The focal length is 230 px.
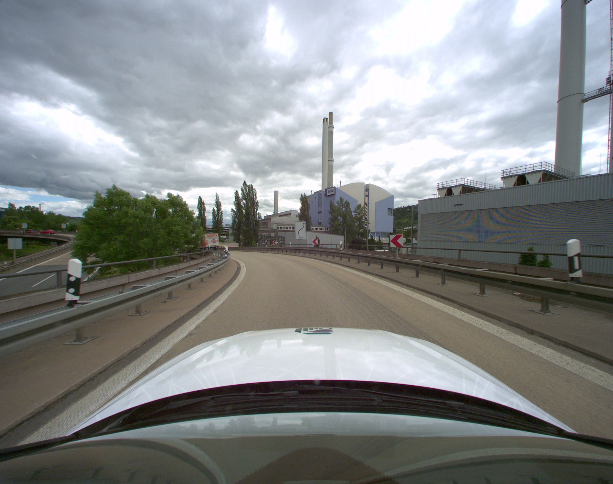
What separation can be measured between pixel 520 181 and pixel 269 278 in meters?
40.6

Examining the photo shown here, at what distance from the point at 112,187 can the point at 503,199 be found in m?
44.3

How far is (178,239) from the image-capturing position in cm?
1613

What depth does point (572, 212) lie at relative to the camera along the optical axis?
87.3ft

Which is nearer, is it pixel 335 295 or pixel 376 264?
pixel 335 295

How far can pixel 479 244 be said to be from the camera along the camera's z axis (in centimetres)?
3528

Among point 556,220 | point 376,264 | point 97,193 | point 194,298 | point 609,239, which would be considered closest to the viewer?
point 194,298

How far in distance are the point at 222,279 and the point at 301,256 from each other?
12.4 m

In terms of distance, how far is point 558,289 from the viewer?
11.9 feet

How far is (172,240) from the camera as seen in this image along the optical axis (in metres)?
15.8

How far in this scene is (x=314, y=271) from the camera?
11501 millimetres

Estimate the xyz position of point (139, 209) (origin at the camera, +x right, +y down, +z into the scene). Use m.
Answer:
(-11.45, -2.03, 15.37)

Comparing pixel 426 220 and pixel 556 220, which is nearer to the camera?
pixel 556 220

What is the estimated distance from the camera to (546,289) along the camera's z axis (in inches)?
148

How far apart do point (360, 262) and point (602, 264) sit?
30.5 metres

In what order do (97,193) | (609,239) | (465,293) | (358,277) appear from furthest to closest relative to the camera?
(609,239) → (97,193) → (358,277) → (465,293)

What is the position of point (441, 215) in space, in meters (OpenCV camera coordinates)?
(23.15, -4.48, 40.71)

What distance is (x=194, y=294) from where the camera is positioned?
678cm

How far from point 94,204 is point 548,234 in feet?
151

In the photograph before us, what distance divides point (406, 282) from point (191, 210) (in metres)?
17.1

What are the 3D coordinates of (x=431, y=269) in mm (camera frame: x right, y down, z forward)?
(3550, 825, 6768)

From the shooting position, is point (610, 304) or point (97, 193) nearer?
point (610, 304)

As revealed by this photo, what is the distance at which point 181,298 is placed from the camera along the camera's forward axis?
6.42 meters
